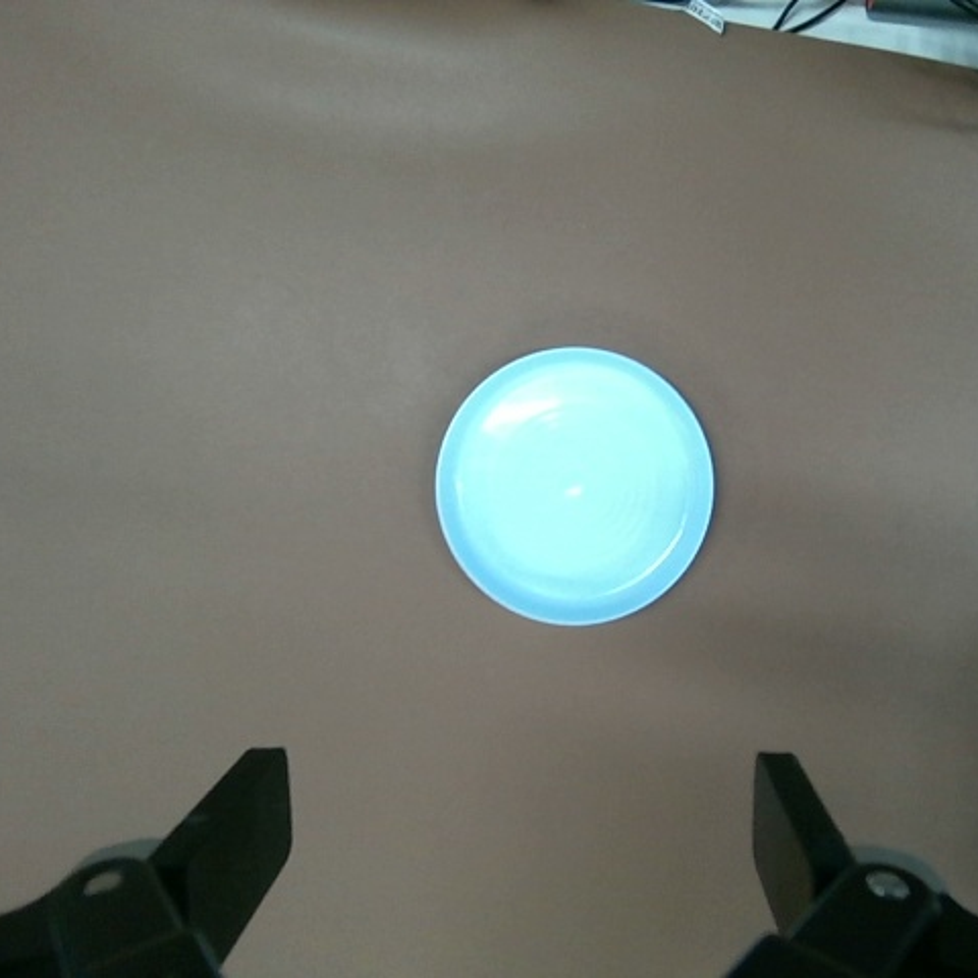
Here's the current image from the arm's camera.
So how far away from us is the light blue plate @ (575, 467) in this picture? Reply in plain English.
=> Estimated at 0.539 m.
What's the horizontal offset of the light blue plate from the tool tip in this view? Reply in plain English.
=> Roughly 0.013 m right.
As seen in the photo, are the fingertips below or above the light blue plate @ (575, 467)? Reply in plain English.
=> The fingertips appear below the light blue plate @ (575, 467) in the photo.
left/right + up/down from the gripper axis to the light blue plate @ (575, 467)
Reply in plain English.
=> It's 0.013 m right and 0.050 m up.
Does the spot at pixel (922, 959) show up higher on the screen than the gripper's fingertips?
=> No.
